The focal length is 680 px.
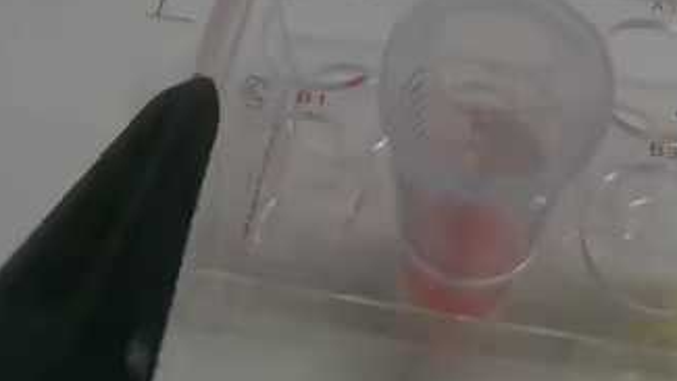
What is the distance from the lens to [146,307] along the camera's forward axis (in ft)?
0.31

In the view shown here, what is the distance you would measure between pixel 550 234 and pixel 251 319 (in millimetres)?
89

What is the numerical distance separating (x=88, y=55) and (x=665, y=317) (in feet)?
0.66

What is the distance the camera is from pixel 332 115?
21.8 centimetres

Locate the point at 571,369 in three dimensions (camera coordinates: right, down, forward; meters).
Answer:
(0.064, 0.049, 0.184)

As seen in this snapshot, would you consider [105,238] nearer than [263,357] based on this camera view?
Yes

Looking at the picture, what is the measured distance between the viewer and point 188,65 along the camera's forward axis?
0.23m

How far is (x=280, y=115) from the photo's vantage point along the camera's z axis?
22.1 centimetres

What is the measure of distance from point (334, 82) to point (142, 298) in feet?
0.46

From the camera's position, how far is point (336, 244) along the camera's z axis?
7.94 inches

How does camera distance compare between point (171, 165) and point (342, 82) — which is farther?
point (342, 82)

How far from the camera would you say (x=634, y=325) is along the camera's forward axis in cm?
18.3

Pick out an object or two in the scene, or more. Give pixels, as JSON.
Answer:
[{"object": "clear tube rack", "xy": [273, 69]}]

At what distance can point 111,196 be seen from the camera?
0.314 ft

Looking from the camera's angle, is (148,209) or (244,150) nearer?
(148,209)

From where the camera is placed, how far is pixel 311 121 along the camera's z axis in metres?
0.22

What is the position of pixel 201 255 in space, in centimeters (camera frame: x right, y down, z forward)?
(-4.0, 1.9, 20.6)

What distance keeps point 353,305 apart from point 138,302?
108 mm
